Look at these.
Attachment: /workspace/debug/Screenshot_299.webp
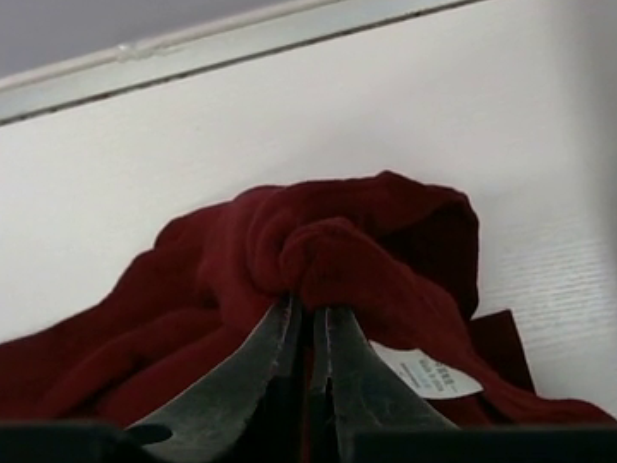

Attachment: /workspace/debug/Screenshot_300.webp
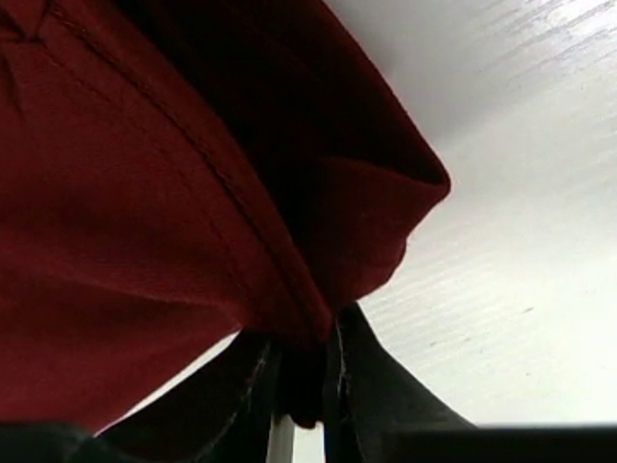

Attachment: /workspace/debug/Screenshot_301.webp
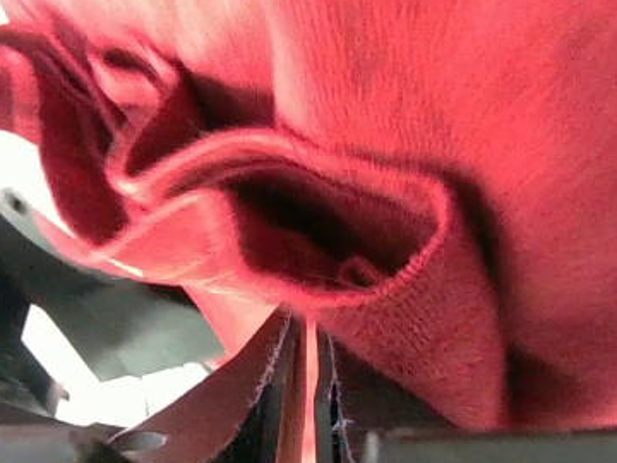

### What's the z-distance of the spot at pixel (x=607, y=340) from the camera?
90 mm.

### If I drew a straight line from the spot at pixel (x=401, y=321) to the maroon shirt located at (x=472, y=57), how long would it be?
38 mm.

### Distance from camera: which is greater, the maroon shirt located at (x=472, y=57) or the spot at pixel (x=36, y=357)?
The spot at pixel (x=36, y=357).

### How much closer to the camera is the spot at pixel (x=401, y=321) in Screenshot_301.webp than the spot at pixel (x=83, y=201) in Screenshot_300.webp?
71 mm.

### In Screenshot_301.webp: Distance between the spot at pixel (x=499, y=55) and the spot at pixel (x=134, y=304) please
226 mm.

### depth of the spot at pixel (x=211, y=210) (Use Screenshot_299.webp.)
436 mm.

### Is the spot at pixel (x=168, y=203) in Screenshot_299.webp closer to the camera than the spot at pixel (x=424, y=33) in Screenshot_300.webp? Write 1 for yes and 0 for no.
0

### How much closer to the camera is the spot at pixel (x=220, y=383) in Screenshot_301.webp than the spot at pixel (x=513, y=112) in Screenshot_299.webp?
315 mm.

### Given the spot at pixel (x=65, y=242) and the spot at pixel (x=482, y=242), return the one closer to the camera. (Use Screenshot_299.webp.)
The spot at pixel (x=482, y=242).

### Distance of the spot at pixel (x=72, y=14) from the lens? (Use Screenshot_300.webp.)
139 mm.

